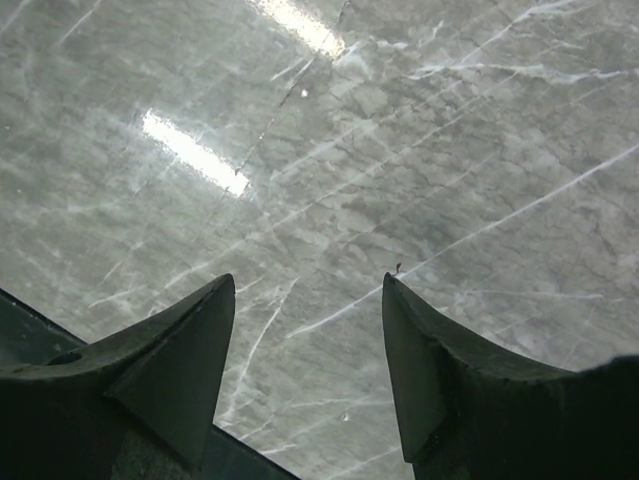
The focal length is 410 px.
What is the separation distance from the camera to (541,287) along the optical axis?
0.940ft

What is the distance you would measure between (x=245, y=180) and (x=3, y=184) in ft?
0.586

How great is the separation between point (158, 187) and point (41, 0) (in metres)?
0.136

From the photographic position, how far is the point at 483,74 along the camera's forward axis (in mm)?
252

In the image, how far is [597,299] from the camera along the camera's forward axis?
286 mm

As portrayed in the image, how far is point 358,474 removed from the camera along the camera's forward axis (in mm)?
343

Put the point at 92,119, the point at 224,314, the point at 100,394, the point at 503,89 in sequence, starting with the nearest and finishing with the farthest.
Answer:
the point at 100,394
the point at 224,314
the point at 503,89
the point at 92,119

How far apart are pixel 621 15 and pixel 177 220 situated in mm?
307

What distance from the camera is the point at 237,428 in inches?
13.33

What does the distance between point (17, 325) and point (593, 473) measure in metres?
0.392

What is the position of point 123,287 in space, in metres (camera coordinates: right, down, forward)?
(-0.148, 0.036, 0.311)

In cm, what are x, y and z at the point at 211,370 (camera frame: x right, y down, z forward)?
(-3.1, 3.8, 12.0)

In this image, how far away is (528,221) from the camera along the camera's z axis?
27.5 centimetres

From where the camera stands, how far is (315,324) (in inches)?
12.09

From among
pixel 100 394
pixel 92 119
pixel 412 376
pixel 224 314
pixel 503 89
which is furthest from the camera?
pixel 92 119

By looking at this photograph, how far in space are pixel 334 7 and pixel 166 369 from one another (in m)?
0.237

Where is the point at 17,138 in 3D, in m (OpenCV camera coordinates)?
(-0.211, -0.071, 0.285)

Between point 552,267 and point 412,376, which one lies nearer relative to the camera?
point 412,376

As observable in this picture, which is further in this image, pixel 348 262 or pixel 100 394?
pixel 348 262

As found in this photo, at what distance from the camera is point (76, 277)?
31.2cm

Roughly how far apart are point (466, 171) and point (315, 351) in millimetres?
169

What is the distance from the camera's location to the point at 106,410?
6.3 cm

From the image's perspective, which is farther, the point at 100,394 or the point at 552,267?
the point at 552,267
